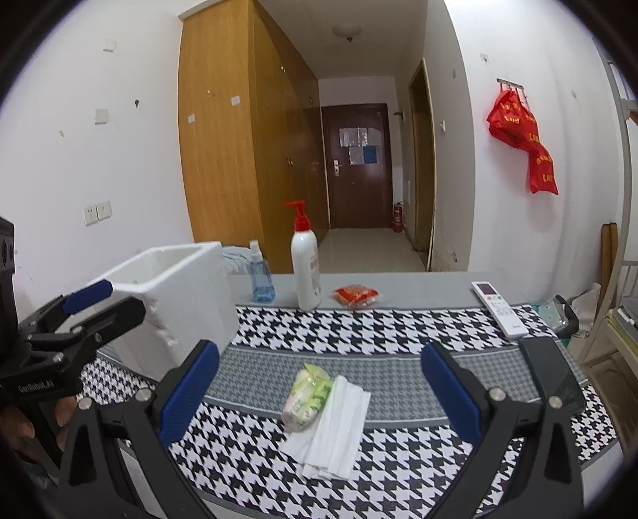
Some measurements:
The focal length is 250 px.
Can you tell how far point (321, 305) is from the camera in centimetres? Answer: 47.1
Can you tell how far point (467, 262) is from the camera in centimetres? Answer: 125.2
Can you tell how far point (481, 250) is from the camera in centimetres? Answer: 118.8
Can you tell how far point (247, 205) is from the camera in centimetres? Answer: 146.8
